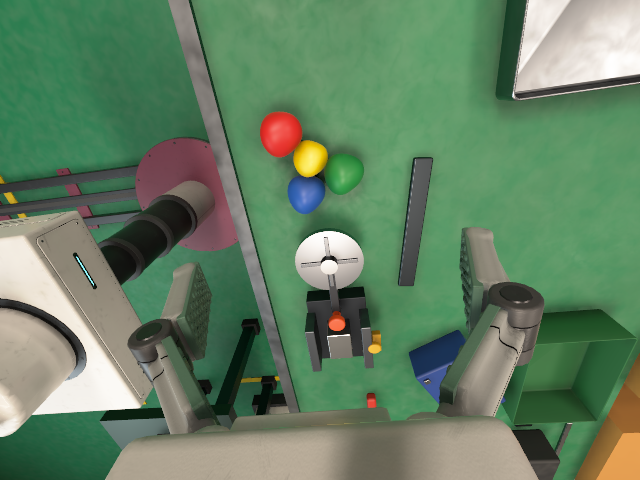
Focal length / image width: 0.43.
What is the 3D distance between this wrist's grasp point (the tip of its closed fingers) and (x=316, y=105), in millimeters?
409

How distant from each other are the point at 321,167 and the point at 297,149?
0.163ft

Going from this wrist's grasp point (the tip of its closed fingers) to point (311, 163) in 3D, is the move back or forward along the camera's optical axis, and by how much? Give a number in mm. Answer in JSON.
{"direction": "forward", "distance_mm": 315}

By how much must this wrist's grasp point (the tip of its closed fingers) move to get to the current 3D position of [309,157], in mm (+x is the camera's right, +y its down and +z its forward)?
(-21, -148, 312)

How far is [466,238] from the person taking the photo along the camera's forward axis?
0.442ft

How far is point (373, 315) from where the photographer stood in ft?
2.27

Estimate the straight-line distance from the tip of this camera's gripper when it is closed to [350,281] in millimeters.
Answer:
424

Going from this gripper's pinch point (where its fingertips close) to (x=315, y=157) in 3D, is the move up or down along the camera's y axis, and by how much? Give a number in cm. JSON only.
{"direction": "up", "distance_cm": 14.8}

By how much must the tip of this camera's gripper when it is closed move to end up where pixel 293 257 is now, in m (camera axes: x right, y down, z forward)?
(-0.062, 0.025, 0.469)

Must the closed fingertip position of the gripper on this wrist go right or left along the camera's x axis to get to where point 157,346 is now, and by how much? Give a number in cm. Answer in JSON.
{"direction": "left", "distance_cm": 6.2}

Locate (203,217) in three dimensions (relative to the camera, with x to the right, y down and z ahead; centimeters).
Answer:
(-42.7, -8.2, 105.5)

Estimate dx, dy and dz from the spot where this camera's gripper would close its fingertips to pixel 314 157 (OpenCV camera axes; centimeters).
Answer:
(-1.3, -14.8, 31.2)

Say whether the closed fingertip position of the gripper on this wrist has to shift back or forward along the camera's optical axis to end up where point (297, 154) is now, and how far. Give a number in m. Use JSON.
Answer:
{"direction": "forward", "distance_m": 0.323}

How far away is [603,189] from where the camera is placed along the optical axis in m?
0.54

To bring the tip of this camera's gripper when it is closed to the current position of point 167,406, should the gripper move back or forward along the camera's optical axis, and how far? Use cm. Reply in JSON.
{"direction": "back", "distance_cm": 7.0}

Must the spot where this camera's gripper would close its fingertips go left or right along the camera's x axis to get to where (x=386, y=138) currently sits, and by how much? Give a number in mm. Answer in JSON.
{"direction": "right", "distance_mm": 113}

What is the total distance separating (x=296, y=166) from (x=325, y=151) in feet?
0.18

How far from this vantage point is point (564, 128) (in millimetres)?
490

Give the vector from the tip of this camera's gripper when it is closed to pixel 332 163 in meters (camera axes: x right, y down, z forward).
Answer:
(0.017, -0.141, 0.325)

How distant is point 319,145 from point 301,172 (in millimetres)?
54
